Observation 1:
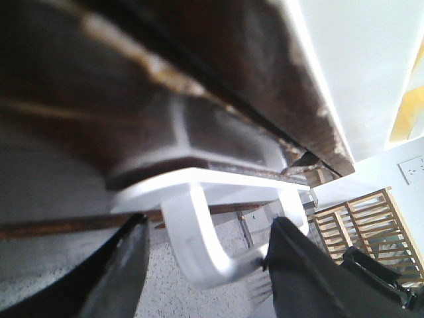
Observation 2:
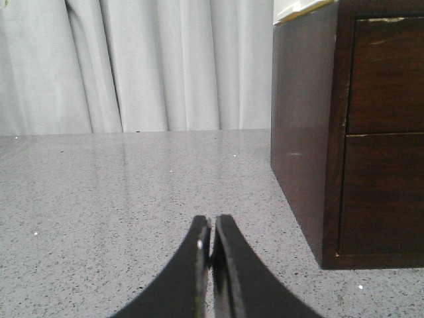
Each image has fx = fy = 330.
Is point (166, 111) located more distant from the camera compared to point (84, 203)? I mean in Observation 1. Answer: No
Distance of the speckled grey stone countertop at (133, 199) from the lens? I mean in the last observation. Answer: 0.412 metres
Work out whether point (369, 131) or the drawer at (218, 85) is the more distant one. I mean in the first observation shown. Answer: Point (369, 131)
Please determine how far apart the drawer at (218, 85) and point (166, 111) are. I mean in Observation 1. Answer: 0.012 metres
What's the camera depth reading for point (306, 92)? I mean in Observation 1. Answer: 0.079 metres
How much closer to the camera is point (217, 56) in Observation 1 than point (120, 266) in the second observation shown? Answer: 0.232 metres
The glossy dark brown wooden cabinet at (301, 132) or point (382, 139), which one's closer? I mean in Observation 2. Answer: Point (382, 139)
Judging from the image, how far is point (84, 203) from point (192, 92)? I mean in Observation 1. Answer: 0.057 metres
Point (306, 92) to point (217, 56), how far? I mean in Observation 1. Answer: 0.033 metres
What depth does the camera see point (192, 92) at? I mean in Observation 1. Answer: 0.061 metres
